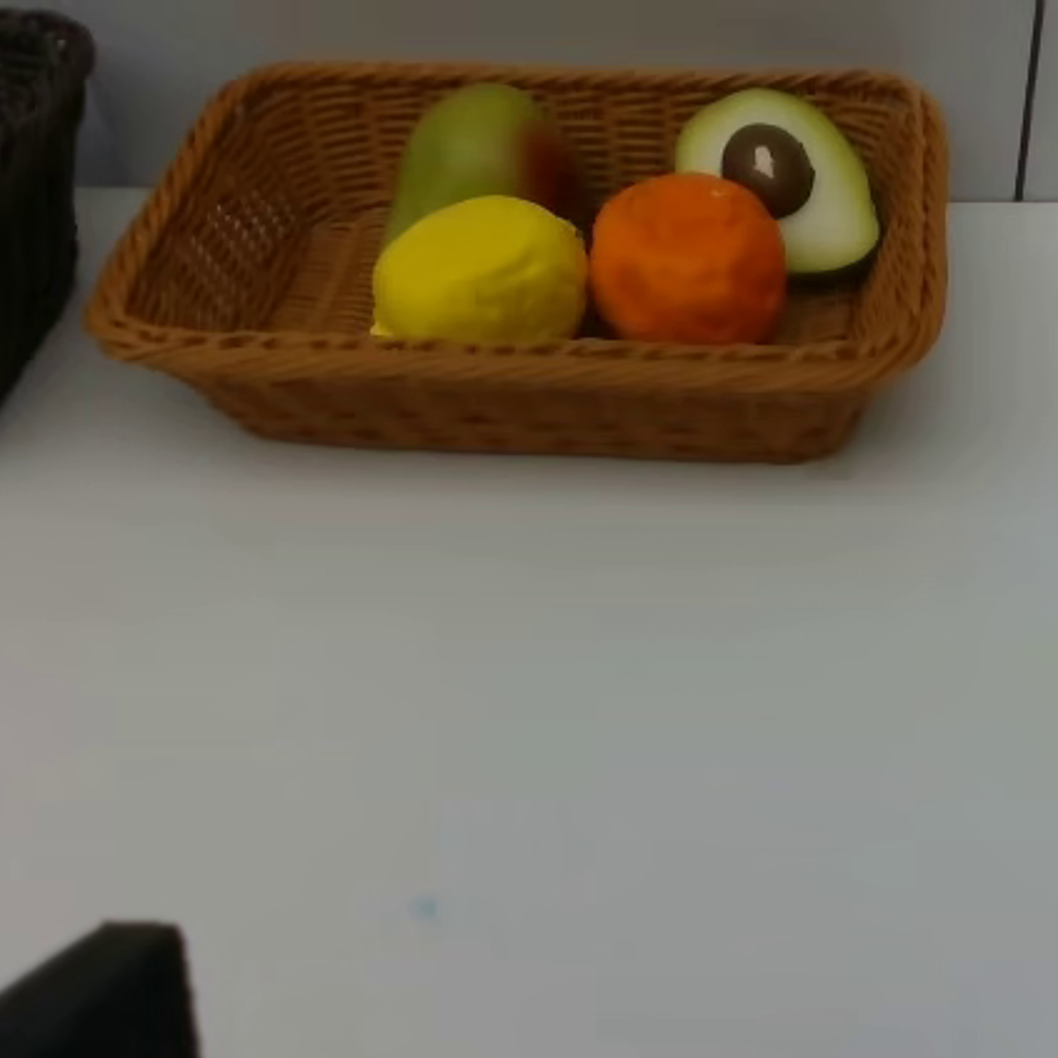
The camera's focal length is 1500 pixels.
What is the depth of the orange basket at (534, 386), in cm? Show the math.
True size: about 29.6 cm
Edges: (114, 253), (947, 269)
Apparent size = sqrt((947 - 114)^2 + (269 - 253)^2) = 833 px
Depth = focal length * true size / apparent size = 1500 * 29.6 / 833 = 53.3 cm
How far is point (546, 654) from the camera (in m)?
0.50
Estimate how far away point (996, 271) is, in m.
0.64
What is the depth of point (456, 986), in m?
0.42
